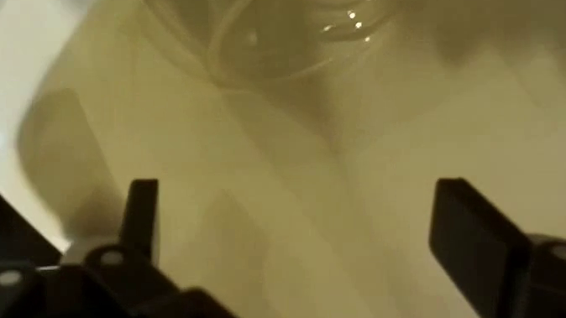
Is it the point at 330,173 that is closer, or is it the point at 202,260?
the point at 202,260

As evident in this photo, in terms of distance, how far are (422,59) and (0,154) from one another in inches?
7.41

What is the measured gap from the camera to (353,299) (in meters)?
0.216

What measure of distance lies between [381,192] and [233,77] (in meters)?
0.077

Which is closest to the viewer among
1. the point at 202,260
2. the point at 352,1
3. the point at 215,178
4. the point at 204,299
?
the point at 204,299

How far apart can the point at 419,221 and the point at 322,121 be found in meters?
0.064

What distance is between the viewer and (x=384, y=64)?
10.78 inches

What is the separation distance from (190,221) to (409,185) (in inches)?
3.56

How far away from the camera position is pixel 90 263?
0.372ft

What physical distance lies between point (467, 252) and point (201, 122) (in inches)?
4.26

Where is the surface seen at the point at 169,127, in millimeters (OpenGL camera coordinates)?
(-39, 11, -208)

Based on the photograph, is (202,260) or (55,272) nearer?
(55,272)

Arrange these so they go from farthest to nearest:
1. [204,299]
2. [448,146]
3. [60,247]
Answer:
1. [448,146]
2. [60,247]
3. [204,299]

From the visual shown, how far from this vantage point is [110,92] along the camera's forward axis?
0.180 meters

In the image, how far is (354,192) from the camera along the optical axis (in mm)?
248

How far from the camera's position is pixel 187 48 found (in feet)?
0.817

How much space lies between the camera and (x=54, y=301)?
4.31 inches

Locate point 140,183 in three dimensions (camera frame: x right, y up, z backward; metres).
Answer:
(-0.035, -0.006, -0.150)

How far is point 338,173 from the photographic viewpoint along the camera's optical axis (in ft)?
0.833

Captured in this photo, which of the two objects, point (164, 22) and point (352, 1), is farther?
point (352, 1)

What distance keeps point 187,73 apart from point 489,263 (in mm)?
137

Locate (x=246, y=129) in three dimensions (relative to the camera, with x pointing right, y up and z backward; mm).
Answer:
(-15, 12, -244)

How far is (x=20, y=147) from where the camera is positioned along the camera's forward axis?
120mm
